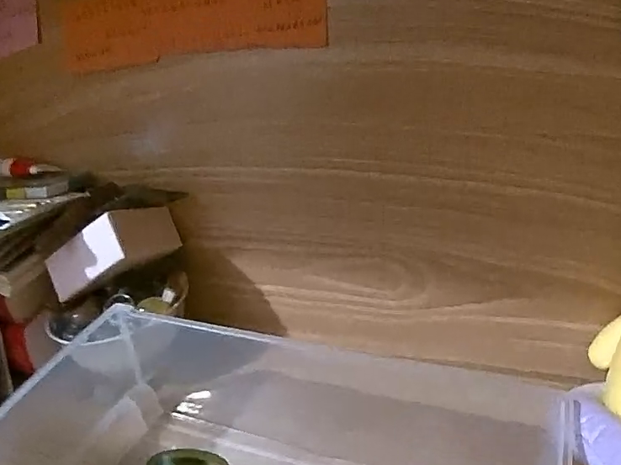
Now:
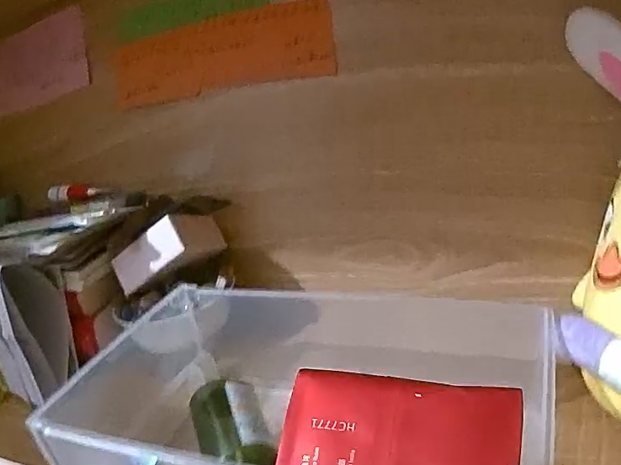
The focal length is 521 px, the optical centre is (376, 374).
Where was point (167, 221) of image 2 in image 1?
[105, 220]
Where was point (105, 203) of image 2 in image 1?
[43, 189]
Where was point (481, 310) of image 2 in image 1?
[482, 386]
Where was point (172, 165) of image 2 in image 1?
[125, 143]
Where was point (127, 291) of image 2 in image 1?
[62, 297]
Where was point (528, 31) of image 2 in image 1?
[581, 18]
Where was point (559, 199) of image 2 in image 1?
[590, 232]
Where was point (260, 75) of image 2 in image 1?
[232, 41]
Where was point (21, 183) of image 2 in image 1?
out of view
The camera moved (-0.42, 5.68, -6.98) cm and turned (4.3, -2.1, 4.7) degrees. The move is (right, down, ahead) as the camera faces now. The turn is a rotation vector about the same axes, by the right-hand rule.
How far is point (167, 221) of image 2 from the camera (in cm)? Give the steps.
In image 1: (105, 220)
Lens distortion: too large to triangulate
Depth: about 36.8 cm
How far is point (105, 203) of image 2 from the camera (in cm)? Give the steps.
In image 1: (43, 189)
Lens distortion: too large to triangulate
Depth: about 39.1 cm
